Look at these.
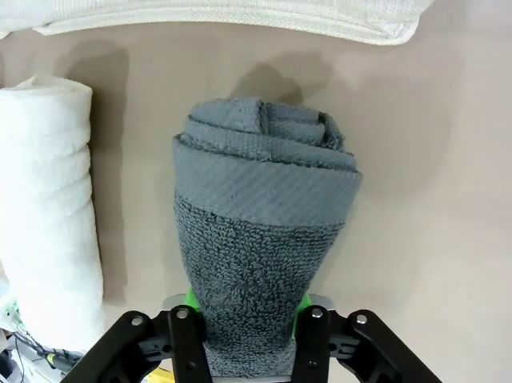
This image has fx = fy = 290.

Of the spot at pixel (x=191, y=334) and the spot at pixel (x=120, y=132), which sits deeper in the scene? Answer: I'd go with the spot at pixel (x=120, y=132).
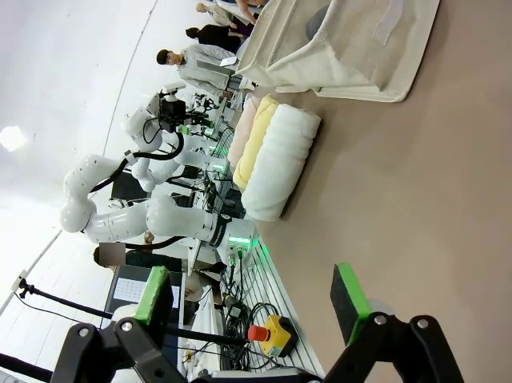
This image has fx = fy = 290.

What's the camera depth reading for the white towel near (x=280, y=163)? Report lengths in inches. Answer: I'd say 19.2 in.
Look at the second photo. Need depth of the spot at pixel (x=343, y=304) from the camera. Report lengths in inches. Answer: Around 5.1 in.
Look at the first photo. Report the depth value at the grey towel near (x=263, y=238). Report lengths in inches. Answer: I'd estimate 3.7 in.
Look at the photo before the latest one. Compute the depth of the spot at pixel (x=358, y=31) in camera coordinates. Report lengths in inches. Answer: Somewhere near 5.0 in.
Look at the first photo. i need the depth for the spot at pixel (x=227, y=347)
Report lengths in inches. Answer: 4.5 in.
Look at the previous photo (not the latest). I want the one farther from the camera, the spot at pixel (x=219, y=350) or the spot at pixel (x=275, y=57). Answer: Probably the spot at pixel (x=275, y=57).
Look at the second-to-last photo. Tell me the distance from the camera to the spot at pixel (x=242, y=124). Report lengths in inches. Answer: Somewhere near 3.6 in.
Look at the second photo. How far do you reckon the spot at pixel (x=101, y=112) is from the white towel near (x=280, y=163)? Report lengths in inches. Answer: That's roughly 185.8 in.
